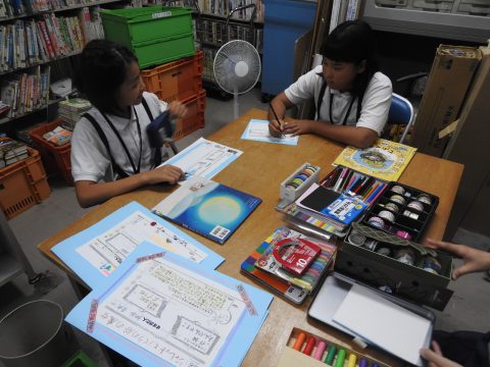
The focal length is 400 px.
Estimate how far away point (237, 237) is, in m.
1.025
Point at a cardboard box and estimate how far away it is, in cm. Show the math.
Position in the image: (444, 96)
Edge pixels: (422, 152), (462, 47)
Apparent size = √((462 − 422)² + (152 − 47)²) = 112 px
True size ≈ 51.4 cm
Depth = focal length × true size ÷ apparent size = 400 × 51.4 ÷ 112 = 183.6 cm
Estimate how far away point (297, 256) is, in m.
0.929
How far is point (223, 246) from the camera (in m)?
1.004
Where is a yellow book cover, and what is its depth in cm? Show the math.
Position in the image: (378, 159)
Edge pixels: (335, 160), (412, 156)
Apparent size = √((412 − 335)² + (160 − 156)²) = 77 px
True size ≈ 24.6 cm
Depth = focal length × true size ÷ apparent size = 400 × 24.6 ÷ 77 = 127.8 cm
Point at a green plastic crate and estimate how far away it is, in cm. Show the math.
Position in the image: (151, 33)
Edge pixels: (102, 23), (193, 40)
Apparent size = √((193 − 102)² + (40 − 23)²) = 93 px
True size ≈ 49.5 cm
Depth = focal length × true size ÷ apparent size = 400 × 49.5 ÷ 93 = 212.9 cm
